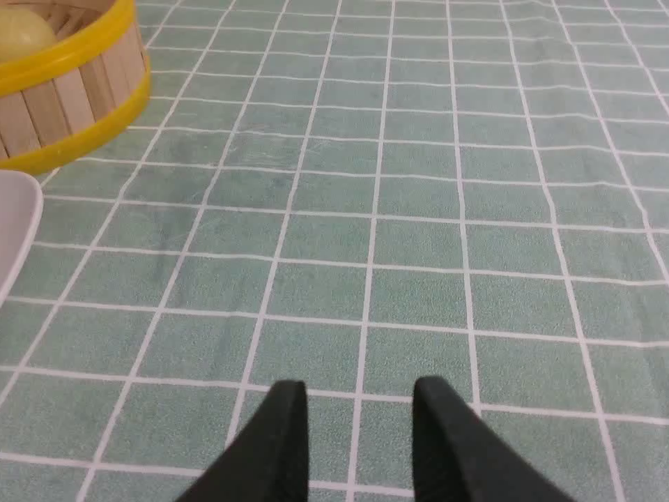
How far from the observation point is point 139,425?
24.9cm

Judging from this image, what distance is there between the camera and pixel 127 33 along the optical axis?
40.8 cm

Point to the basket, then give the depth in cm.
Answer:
[13,104], 35.1 cm

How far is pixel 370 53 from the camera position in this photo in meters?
0.504

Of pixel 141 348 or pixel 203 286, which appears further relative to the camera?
pixel 203 286

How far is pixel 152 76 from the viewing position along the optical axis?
476mm

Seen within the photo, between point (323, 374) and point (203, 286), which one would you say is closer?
point (323, 374)

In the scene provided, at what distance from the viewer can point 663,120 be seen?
0.425 meters

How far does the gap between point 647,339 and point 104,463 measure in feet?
0.765

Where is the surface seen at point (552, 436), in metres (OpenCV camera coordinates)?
(0.084, 0.072, 0.245)

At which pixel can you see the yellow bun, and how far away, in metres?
(7,33), 0.396 metres

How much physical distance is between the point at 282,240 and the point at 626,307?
0.171m

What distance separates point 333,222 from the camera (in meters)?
0.345

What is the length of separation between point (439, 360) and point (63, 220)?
216 mm

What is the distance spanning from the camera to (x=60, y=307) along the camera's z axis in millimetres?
297

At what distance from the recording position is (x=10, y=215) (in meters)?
0.324

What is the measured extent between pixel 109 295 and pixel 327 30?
1.083 ft

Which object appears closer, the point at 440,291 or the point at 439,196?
the point at 440,291

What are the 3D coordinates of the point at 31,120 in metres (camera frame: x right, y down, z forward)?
(-0.172, -0.074, 0.362)
